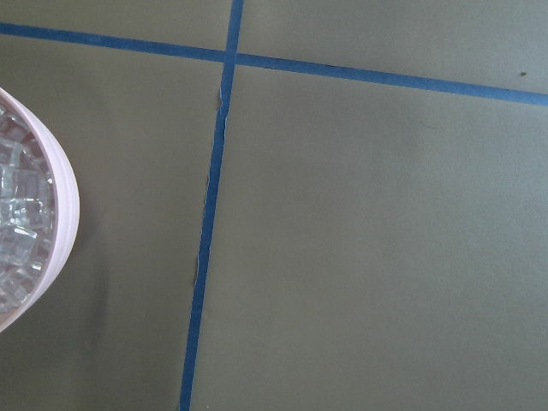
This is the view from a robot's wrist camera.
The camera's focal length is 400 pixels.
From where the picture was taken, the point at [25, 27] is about 0.350 metres away.
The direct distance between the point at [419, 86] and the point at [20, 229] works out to 0.348 metres.
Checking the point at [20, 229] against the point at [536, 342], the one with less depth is the point at [20, 229].
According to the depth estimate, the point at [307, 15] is 0.351 metres from the camera.
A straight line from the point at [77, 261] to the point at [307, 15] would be 0.300 metres long.
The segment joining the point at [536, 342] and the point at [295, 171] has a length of 0.269 metres.
